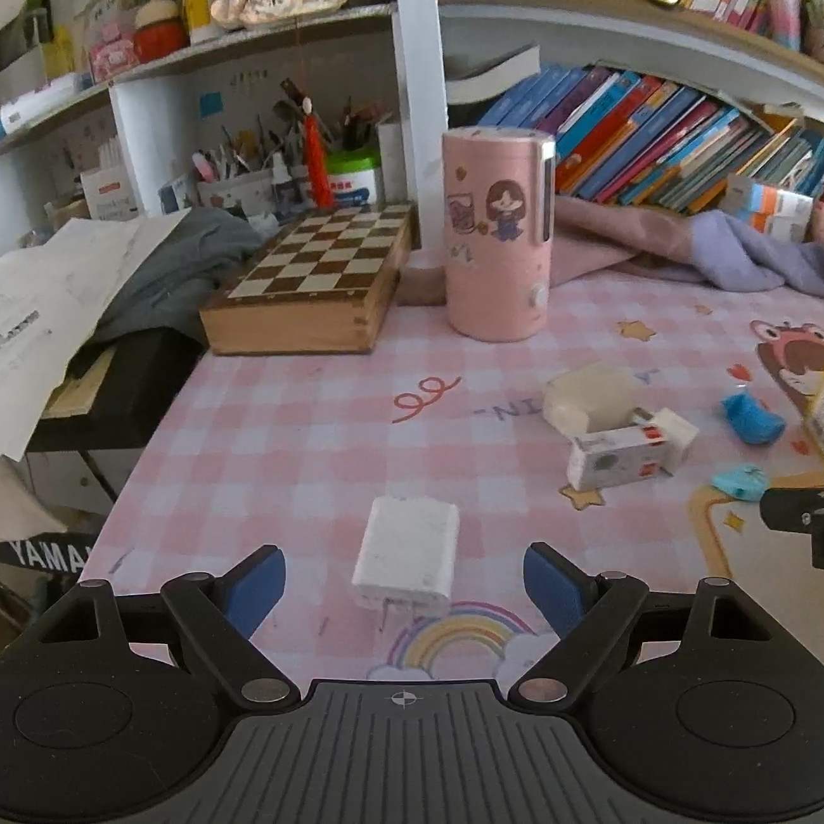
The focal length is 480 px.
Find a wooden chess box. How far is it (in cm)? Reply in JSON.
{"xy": [316, 279], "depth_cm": 37.2}
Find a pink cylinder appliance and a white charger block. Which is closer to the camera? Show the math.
Pink cylinder appliance: pixel (497, 235), depth ≈ 30.8 cm
White charger block: pixel (408, 556), depth ≈ 20.6 cm
Comparison: 20.6 < 30.8
Closer: white charger block
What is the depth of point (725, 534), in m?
0.22
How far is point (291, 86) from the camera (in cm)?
53.7
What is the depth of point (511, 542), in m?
0.24
